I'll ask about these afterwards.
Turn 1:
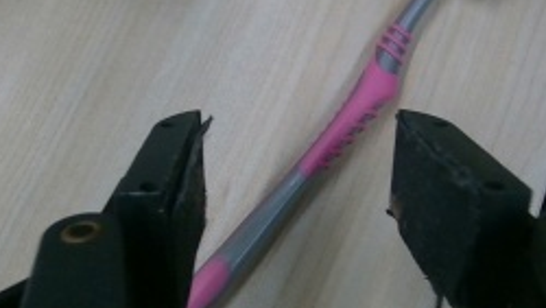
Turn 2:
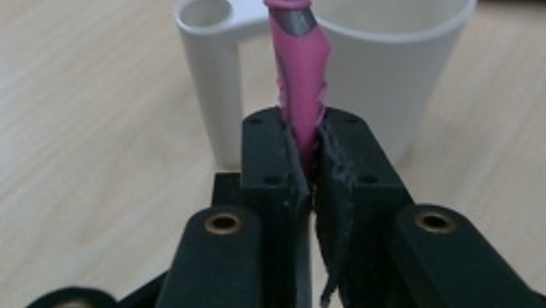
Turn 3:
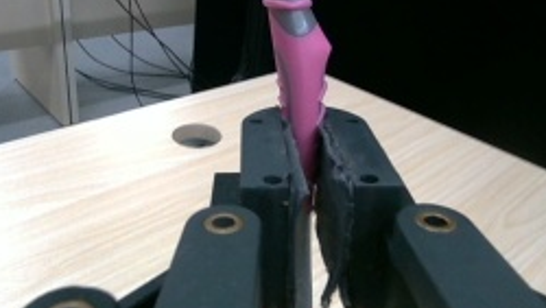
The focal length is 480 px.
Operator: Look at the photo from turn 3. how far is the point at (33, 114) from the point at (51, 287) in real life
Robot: I get 1667 millimeters.
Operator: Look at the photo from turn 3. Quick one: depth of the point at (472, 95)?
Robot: It's 765 millimeters away.
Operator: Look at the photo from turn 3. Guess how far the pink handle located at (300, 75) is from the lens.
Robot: Approximately 94 millimeters.
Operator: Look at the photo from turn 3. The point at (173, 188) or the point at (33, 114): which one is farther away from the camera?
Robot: The point at (33, 114) is farther.
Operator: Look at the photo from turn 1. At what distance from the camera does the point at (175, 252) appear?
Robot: 75 millimeters, roughly.
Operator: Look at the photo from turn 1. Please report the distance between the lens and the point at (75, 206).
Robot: It's about 145 millimeters away.
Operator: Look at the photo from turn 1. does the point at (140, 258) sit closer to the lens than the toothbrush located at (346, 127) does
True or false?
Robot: true
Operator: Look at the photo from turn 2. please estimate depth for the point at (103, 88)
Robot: The depth is 277 millimeters.
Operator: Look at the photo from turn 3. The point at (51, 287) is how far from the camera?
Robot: 295 millimeters from the camera.
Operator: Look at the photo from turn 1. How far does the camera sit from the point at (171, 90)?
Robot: It's 149 millimeters away.
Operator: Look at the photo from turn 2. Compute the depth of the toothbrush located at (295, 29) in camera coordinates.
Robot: The toothbrush located at (295, 29) sits about 89 millimeters away.
